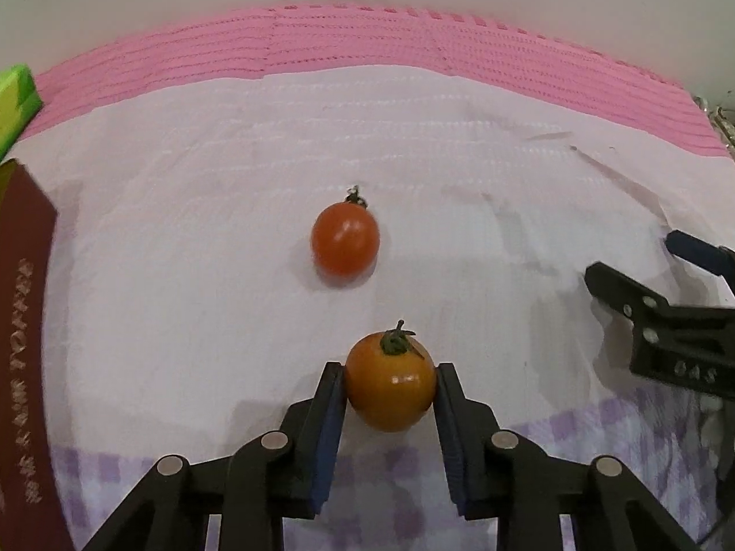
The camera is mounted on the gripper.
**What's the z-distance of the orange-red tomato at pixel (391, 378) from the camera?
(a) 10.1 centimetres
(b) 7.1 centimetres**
(a)

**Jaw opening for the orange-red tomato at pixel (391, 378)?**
2.8 centimetres.

